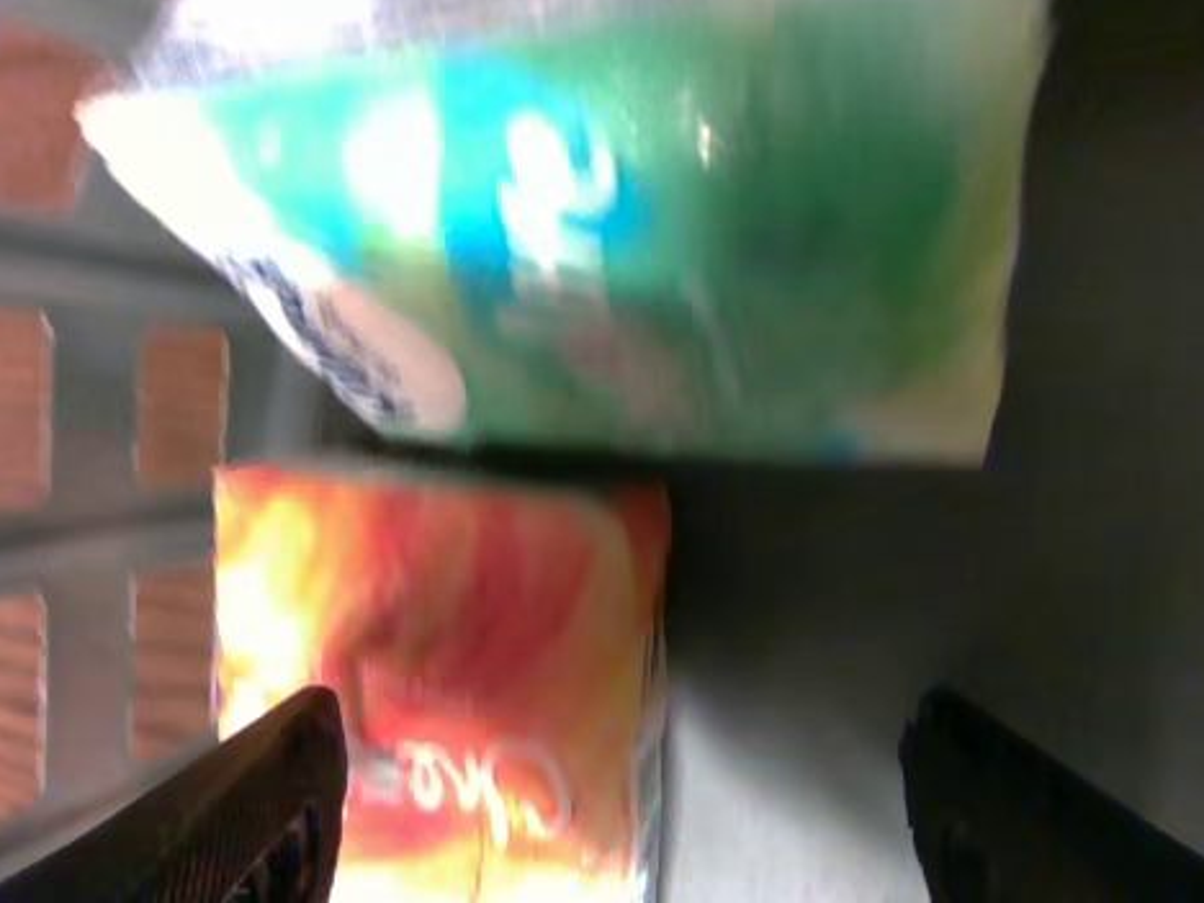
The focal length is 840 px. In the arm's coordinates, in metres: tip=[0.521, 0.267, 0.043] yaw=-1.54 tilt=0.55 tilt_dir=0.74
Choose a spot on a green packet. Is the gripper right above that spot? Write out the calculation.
Green packet: at (629, 232)
Going straight down, the gripper lands at: (606, 736)
Offset right in the picture ~ 0.013 m
Offset up in the picture ~ 0.051 m
Picture right, in the arm's axes = (cos(yaw), sin(yaw)) = (cos(-1.54), sin(-1.54)) = (0.031, -1.000)
Picture up, in the arm's axes = (-sin(yaw), cos(yaw)) = (1.000, 0.031)
Move = offset right * picture right + offset up * picture up = 0.013 * (0.031, -1.000) + 0.051 * (1.000, 0.031) = (0.051, -0.011) m
Target = tip + move = (0.521, 0.267) + (0.051, -0.011) = (0.572, 0.256) m
Distance to move = sqrt(0.051**2 + (-0.011)**2) = 0.052 m
Lined up (within 0.02 m)? 0.052 >= 0.02, so no
